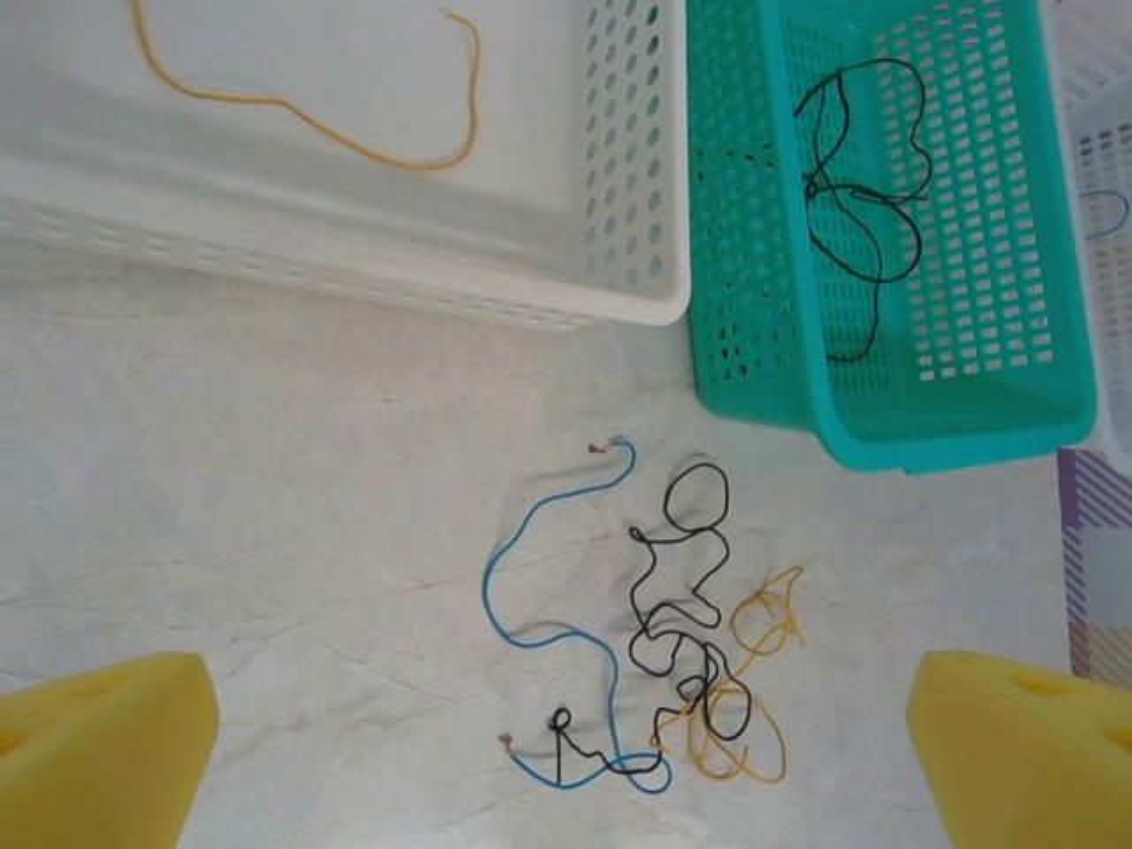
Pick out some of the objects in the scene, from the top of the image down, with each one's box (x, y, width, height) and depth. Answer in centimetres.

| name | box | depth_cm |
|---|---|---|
| teal plastic basket | [688, 0, 409, 472] | 44.8 |
| white plastic basket | [0, 0, 690, 331] | 34.8 |
| yellow cable | [131, 0, 350, 173] | 25.9 |
| white plastic basket | [1054, 0, 78, 474] | 53.3 |
| black cable | [548, 462, 205, 322] | 36.2 |

